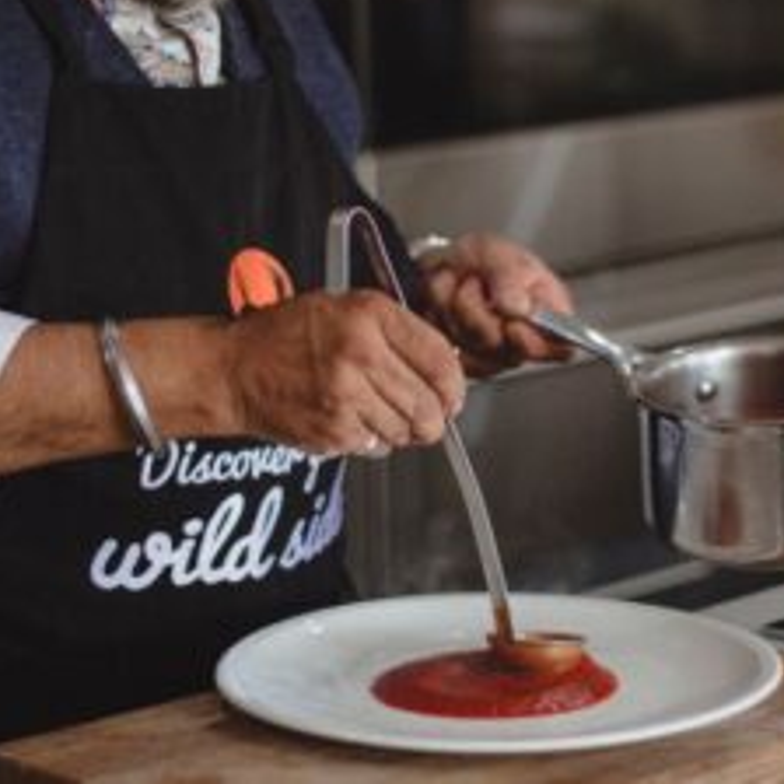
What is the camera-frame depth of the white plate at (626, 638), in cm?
141.3
